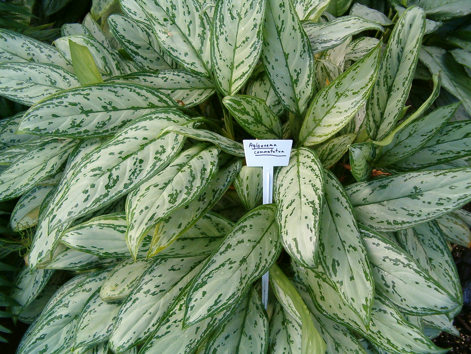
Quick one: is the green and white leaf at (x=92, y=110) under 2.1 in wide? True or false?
False.

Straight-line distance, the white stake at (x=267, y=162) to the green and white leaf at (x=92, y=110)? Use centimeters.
Close to 25.7 cm.

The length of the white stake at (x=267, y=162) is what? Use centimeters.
around 22.0 cm

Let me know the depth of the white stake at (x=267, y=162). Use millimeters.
It's about 535 mm away.

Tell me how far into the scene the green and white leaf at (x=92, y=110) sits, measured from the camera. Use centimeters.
Approximately 56.0 cm.

